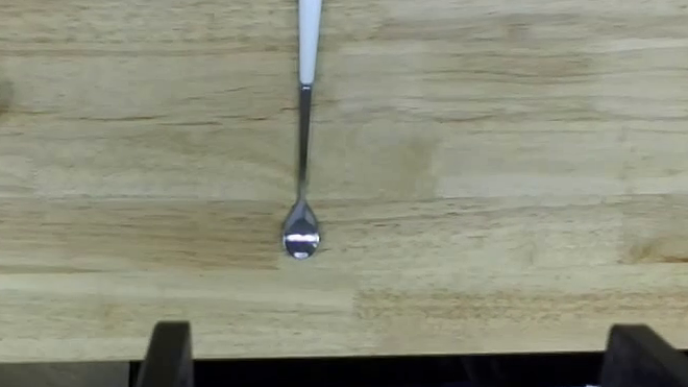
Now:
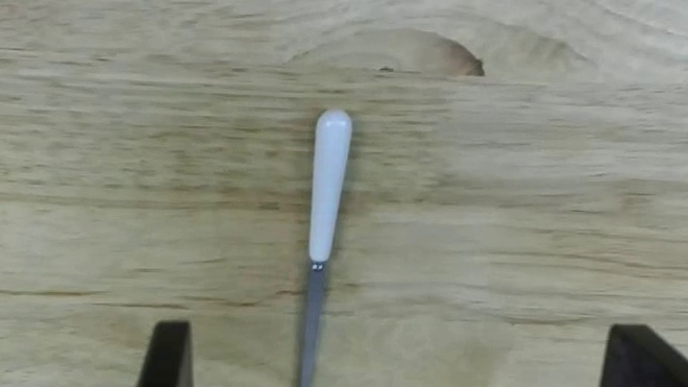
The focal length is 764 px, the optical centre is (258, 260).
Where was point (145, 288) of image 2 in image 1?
[192, 111]
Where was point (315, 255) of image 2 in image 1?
[304, 81]
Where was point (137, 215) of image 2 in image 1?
[184, 60]
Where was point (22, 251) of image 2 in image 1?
[110, 90]
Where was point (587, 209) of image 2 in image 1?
[485, 37]
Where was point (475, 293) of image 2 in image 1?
[414, 102]
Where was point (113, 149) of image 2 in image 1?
[166, 15]
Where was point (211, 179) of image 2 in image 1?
[232, 32]
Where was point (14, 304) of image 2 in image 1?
[106, 127]
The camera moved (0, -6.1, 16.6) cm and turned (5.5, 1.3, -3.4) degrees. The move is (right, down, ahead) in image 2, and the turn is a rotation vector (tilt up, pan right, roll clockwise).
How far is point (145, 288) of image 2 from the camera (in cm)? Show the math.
Match in image 1: (192, 111)
Lens distortion: small
With the camera's turn undone = (192, 111) rotated by (-5.5, -1.3, 3.4) degrees = (182, 182)
Parallax in y = 182 - 288 = -106 px
Pixels from centre = 182 - 260 = -78 px
Depth = (focal length * move down - pixels from centre * move ahead) / parallax = (764 * (-6.1) - (-78) * 16.6) / (-106) = (-4660.4 - (-1294.8)) / (-106) = -3365.6 / (-106) = 31.8 cm
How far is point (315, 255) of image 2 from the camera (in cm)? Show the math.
Match in image 1: (304, 81)
Lens distortion: small
With the camera's turn undone = (304, 81) rotated by (-5.5, -1.3, 3.4) degrees = (294, 159)
Parallax in y = 159 - 255 = -96 px
Pixels from centre = 159 - 260 = -101 px
Depth = (focal length * move down - pixels from centre * move ahead) / parallax = (764 * (-6.1) - (-101) * 16.6) / (-96) = (-4660.4 - (-1676.6)) / (-96) = -2983.8 / (-96) = 31.1 cm
